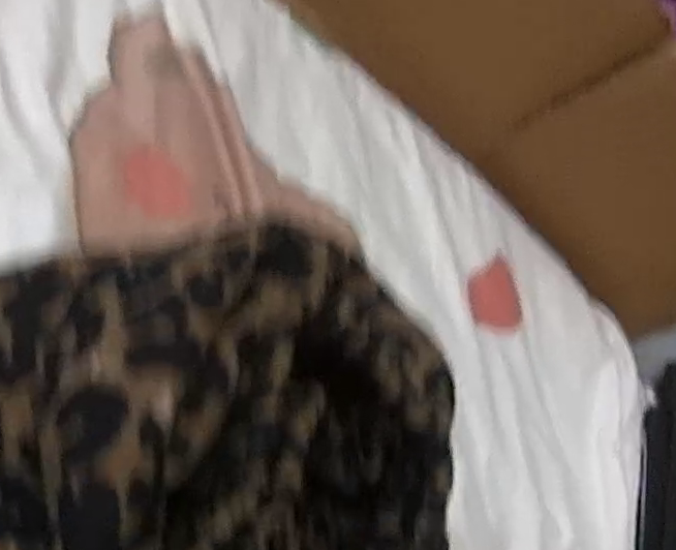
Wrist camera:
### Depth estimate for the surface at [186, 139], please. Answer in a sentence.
From where the picture was taken, the surface at [186, 139] is about 38.2 cm away.

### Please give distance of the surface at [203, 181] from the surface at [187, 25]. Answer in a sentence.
The straight-line distance between the surface at [203, 181] and the surface at [187, 25] is 11.0 cm.

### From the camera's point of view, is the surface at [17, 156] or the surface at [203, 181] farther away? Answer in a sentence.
Measured from the camera, the farther of the surface at [203, 181] and the surface at [17, 156] is the surface at [203, 181].

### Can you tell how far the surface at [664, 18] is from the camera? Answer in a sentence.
From where the picture was taken, the surface at [664, 18] is about 51.0 cm away.

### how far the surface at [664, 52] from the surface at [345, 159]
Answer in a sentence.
The segment joining the surface at [664, 52] and the surface at [345, 159] has a length of 24.6 cm.

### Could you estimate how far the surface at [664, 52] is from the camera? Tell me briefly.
The camera depth at the surface at [664, 52] is 49.6 cm.

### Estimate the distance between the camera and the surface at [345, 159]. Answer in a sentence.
From the viewpoint of this photo, the surface at [345, 159] is 47.9 cm away.

